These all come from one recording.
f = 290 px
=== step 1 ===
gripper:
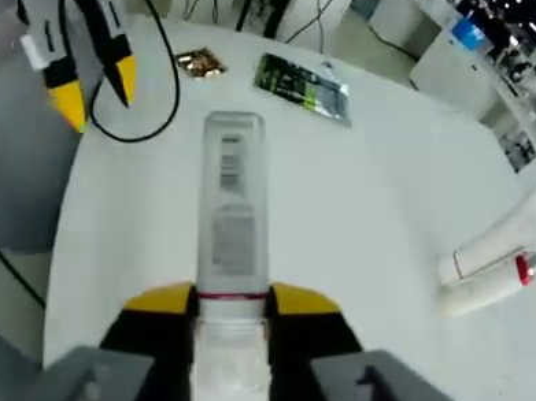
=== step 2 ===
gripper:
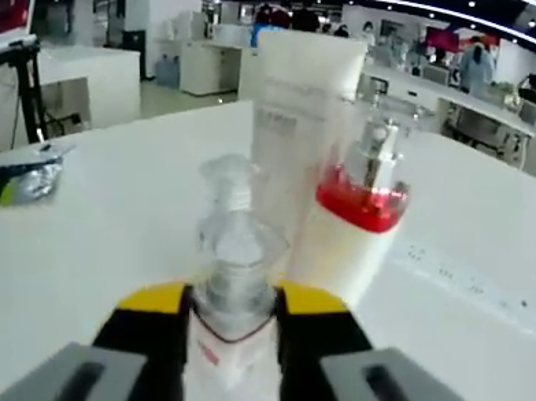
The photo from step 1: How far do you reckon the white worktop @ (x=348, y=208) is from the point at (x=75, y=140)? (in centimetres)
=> approximately 31.0 cm
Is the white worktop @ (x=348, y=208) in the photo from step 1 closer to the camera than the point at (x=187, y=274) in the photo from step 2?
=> no
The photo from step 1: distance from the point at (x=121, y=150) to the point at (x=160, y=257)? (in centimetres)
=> approximately 11.3 cm
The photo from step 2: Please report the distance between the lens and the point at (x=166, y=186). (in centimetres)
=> approximately 32.5 cm
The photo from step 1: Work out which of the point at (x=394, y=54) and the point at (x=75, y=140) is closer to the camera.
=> the point at (x=75, y=140)
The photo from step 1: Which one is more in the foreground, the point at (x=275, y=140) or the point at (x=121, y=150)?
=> the point at (x=121, y=150)
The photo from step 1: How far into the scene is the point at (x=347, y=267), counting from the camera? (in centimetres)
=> approximately 28.4 cm
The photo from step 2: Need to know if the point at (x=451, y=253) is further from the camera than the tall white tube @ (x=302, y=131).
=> yes
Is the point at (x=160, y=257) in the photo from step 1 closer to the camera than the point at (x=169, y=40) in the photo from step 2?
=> yes
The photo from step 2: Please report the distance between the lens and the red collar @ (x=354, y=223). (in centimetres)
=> approximately 11.2 cm
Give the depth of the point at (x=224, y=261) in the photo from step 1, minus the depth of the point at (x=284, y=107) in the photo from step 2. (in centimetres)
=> -2.7 cm
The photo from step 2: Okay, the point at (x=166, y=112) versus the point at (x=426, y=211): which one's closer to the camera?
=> the point at (x=426, y=211)
